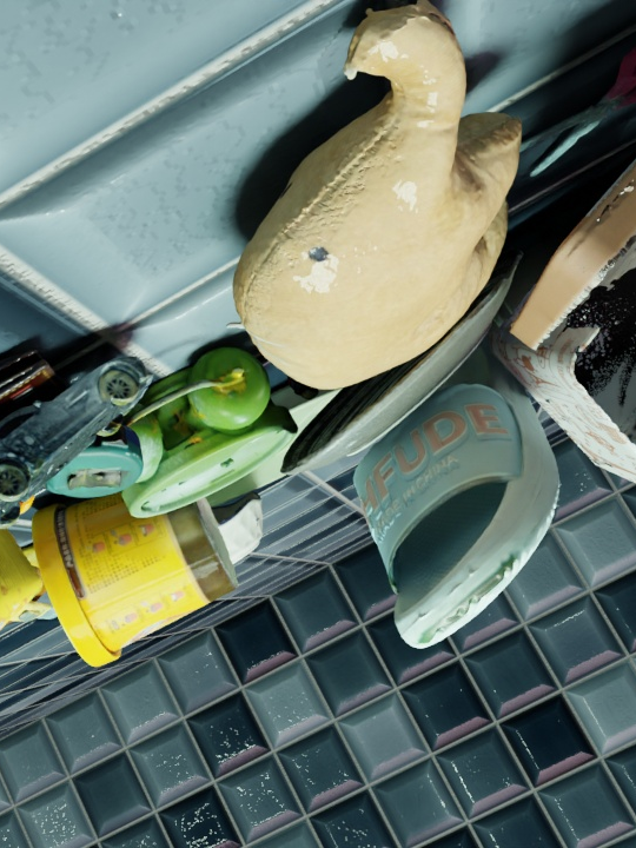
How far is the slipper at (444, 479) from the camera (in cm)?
60.4
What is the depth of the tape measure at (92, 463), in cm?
57.4
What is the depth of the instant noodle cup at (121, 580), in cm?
76.2
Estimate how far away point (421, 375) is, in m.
0.598
